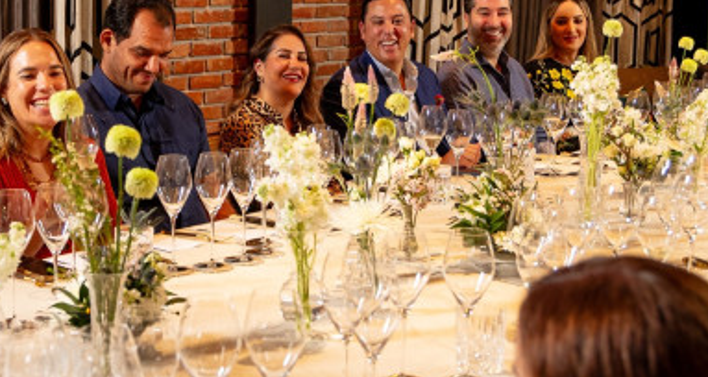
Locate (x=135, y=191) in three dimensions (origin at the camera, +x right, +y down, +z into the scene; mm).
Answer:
(-338, 4, 2043)

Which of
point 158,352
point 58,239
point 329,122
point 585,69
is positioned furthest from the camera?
point 329,122

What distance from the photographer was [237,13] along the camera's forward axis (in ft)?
20.7

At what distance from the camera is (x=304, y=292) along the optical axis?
7.61ft

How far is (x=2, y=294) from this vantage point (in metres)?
2.78

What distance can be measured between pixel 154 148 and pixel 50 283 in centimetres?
166

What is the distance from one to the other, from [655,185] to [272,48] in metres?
1.72

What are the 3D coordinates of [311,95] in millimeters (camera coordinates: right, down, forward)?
(-159, -344, 4940)

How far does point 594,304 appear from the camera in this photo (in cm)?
119

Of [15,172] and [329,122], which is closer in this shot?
[15,172]

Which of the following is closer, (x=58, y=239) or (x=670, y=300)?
(x=670, y=300)

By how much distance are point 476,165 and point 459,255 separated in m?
1.90

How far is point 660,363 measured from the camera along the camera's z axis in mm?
1160

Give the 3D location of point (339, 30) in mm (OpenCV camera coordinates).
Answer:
(-80, -822, 6990)

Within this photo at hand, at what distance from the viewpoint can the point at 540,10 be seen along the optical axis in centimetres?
820

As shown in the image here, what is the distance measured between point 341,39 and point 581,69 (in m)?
3.51

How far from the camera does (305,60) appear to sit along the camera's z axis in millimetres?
4783

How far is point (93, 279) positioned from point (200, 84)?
4171 mm

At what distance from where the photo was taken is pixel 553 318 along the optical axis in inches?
47.4

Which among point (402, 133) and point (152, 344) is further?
point (402, 133)

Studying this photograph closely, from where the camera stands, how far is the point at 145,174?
6.65 feet

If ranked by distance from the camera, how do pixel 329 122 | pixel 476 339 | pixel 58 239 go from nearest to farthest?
pixel 476 339, pixel 58 239, pixel 329 122

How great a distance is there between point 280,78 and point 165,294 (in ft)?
8.23
